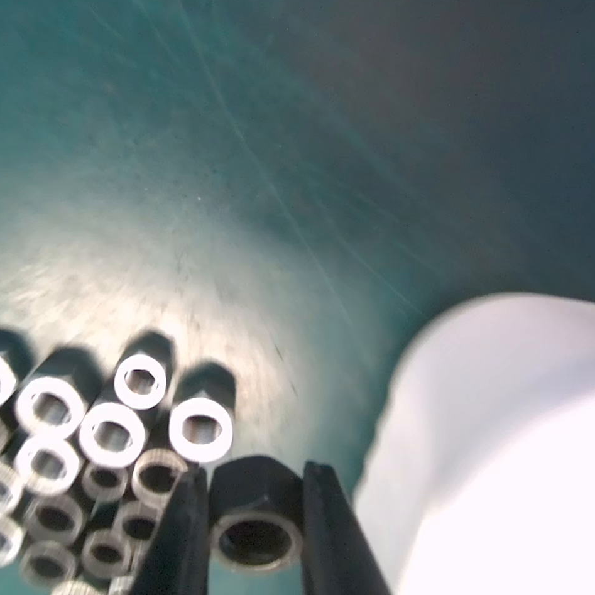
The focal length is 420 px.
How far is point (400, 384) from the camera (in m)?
0.161
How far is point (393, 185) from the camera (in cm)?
14.3
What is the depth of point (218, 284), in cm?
15.4
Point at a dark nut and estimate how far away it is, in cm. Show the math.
Position in the image: (257, 486)
Opposite edges: (211, 514), (301, 514)
Size in pixels = 301 - 211 = 90 px
Actual size ≈ 1.8 cm
Depth = focal length · actual size / size in pixels = 420 · 1.8 / 90 = 8.4 cm
